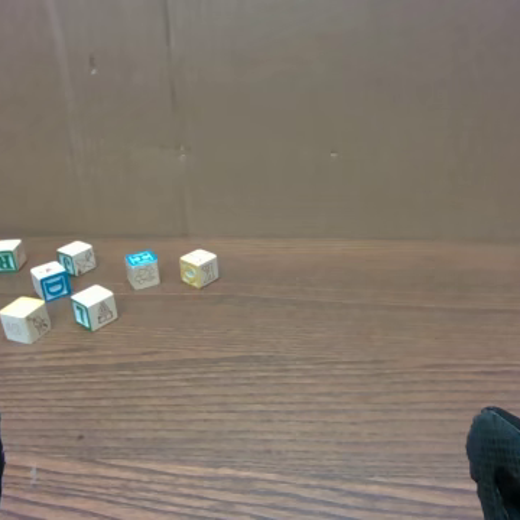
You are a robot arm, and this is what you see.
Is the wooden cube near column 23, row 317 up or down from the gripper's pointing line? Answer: down
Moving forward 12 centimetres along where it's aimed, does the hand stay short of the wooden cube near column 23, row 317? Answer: Yes.
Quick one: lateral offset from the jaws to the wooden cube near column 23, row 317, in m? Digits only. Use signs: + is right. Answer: -0.206
